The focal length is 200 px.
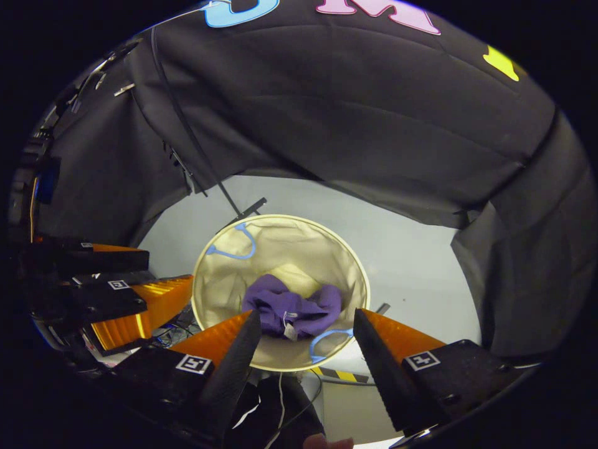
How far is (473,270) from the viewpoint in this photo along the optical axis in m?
0.628

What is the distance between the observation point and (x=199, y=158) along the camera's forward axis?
1.012 meters

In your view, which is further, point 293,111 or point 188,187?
point 188,187

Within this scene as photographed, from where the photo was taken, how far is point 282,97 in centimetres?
56.2

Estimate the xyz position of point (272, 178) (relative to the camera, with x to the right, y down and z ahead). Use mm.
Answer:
(-143, -284, 1043)

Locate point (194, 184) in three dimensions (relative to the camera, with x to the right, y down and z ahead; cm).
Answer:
(-68.9, -30.4, 117.1)

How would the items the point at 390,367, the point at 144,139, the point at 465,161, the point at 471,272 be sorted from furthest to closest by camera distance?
1. the point at 144,139
2. the point at 471,272
3. the point at 465,161
4. the point at 390,367

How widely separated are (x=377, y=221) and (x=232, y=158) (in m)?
0.820

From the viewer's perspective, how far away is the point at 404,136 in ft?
1.791

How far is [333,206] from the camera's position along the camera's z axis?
90.3 cm

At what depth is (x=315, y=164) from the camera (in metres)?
0.805

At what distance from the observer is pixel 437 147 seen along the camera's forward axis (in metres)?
0.525

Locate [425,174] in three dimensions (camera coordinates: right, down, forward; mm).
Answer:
(495, -225, 654)

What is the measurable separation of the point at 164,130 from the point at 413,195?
129.7cm

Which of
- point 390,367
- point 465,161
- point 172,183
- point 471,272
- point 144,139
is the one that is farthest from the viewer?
point 172,183

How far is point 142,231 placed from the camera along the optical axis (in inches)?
42.58

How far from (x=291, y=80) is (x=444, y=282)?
1.044 meters

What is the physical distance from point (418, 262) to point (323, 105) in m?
0.773

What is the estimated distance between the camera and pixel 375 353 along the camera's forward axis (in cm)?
9.2

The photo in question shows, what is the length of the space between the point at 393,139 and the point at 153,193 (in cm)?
144.4

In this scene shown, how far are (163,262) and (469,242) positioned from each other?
1.661 meters

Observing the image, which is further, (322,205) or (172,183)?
(172,183)

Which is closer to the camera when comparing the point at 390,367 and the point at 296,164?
the point at 390,367
